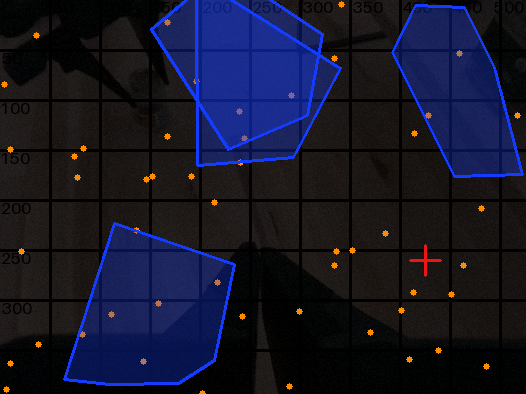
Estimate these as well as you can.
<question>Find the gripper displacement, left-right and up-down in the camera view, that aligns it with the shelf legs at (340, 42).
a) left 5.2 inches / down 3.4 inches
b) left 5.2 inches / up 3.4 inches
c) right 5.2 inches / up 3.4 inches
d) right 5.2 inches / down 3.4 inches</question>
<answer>c</answer>
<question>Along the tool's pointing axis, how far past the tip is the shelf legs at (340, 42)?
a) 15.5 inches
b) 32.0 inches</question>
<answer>a</answer>
